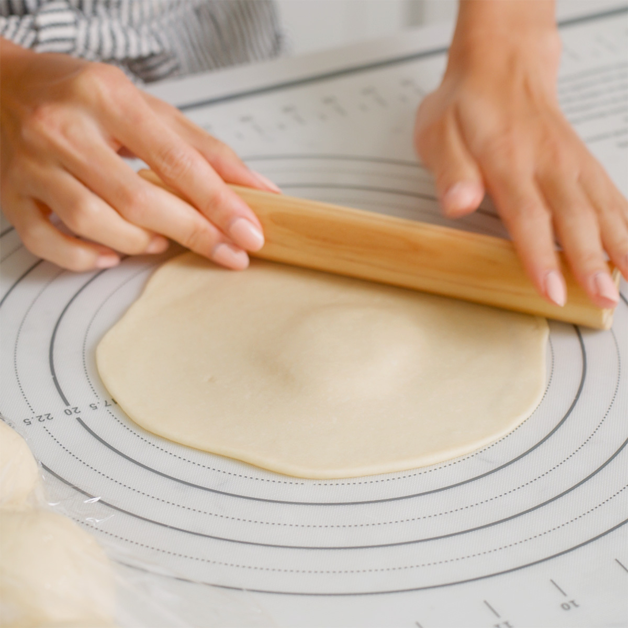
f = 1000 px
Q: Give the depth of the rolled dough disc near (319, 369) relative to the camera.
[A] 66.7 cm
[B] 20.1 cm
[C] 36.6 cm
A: C
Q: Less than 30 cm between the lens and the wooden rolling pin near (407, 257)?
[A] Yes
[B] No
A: B
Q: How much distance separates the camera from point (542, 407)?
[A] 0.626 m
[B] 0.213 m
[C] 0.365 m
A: C
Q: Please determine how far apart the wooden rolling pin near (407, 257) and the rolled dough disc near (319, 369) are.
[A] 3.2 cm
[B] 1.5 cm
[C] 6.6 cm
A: C
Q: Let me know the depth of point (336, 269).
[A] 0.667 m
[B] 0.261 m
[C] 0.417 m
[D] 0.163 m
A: C
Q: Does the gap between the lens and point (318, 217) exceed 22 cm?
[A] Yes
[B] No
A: A
